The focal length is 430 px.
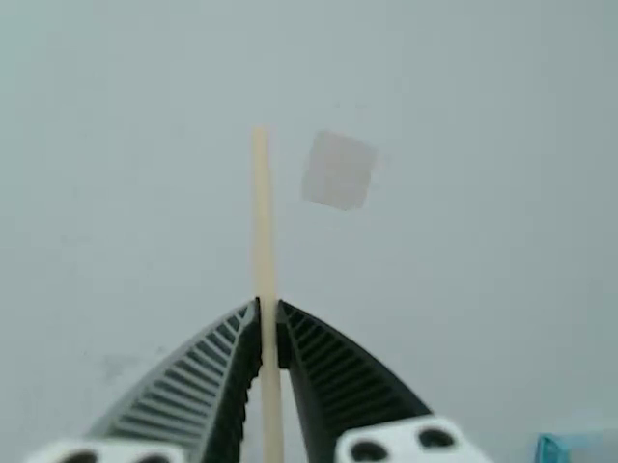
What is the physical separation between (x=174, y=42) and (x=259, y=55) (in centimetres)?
5.7

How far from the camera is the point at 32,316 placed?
29.6cm

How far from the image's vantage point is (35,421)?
30.9 centimetres

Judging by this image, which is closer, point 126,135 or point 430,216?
point 126,135

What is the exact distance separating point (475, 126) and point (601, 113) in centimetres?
13.1

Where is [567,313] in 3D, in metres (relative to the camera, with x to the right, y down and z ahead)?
(0.257, 0.081, 0.436)

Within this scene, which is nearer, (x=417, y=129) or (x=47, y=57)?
(x=47, y=57)

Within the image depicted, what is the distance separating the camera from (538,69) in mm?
375

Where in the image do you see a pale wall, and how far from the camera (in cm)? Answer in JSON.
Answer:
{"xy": [117, 145], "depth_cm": 29.0}

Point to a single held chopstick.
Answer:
[262, 222]

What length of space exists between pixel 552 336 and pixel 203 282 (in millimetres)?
345

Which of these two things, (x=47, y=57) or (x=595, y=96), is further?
(x=595, y=96)

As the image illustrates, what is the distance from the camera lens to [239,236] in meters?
0.331

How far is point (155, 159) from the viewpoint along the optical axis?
0.983 ft

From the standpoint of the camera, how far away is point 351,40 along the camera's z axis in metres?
0.328

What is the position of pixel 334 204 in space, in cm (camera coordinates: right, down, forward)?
(2.0, -2.2, 35.0)

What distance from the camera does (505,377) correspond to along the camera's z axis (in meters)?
0.425

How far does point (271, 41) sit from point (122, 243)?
0.176 meters

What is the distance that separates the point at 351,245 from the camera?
36.2cm
